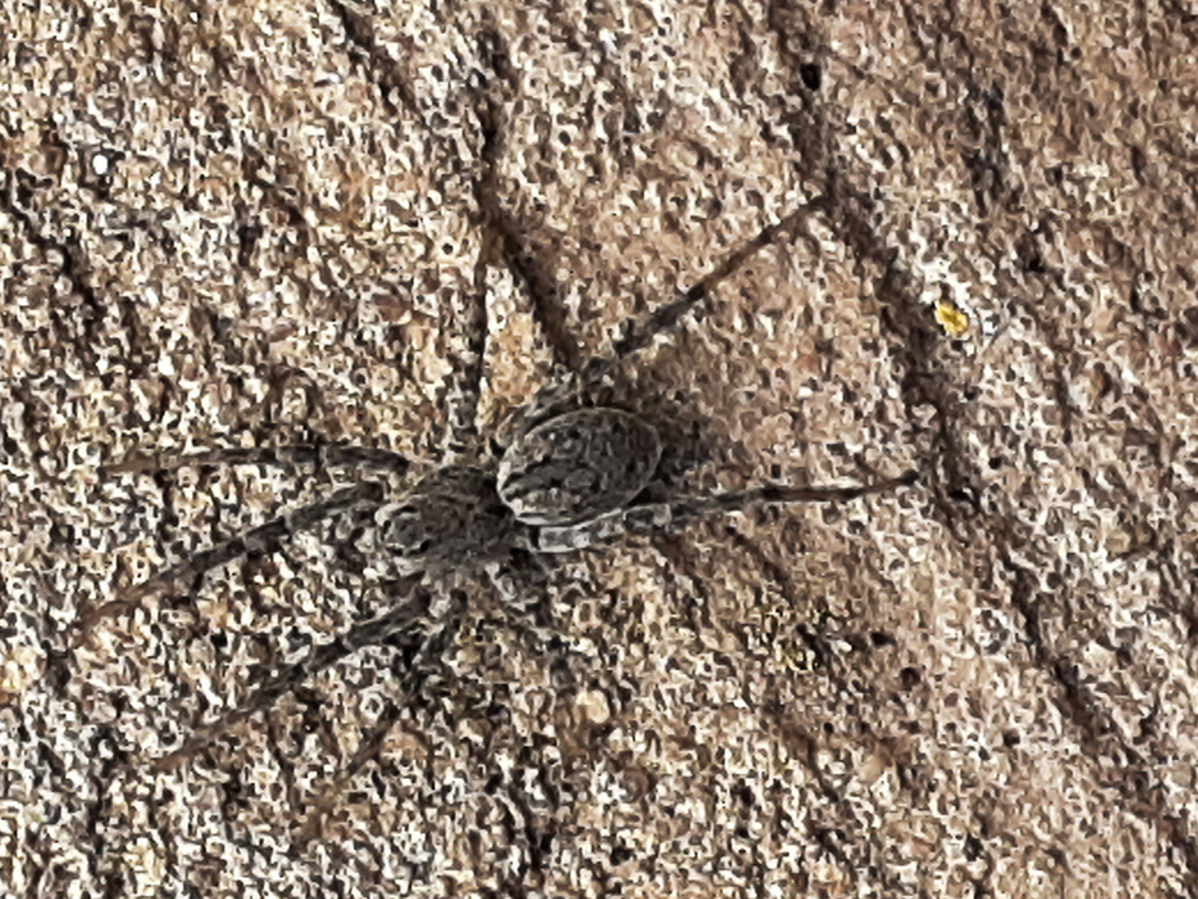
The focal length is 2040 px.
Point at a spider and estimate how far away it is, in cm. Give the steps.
Position in the image: (473, 504)
Edge pixels: (74, 629), (823, 203)
Apparent span = √((823 - 74)² + (629 - 203)²) = 862 px
Real span ≈ 3.9 cm
Depth = focal length · real span / apparent span = 2040 · 3.9 / 862 = 9.2 cm
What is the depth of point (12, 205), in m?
0.094
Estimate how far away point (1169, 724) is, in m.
0.092
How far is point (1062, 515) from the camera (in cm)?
9.2
